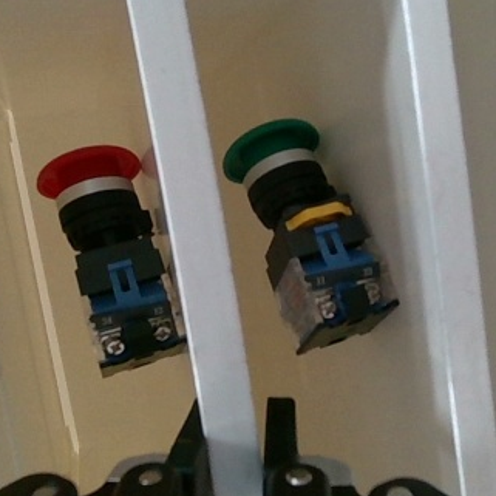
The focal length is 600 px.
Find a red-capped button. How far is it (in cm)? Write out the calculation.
Position in the image: (87, 163)
Opposite edges: (37, 180), (136, 156)
Span in the image = sqrt((136 - 37)^2 + (180 - 156)^2) = 102 px
Actual span ≈ 3.7 cm
Depth = focal length * actual span / span in the image = 600 * 3.7 / 102 = 21.8 cm
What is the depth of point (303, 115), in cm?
23.6
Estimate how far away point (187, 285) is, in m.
0.132
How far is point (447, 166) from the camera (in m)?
0.151
